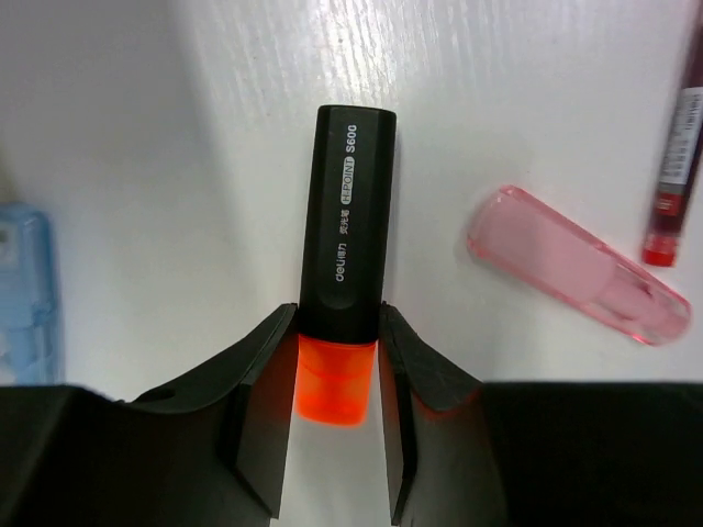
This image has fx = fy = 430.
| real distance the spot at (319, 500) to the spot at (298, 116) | 7 in |
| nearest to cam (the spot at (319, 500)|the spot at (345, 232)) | The spot at (345, 232) |
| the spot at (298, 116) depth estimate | 6 in |
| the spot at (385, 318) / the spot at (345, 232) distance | 1 in |
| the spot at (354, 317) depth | 5 in |
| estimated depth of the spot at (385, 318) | 5 in |
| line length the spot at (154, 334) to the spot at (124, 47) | 4 in |
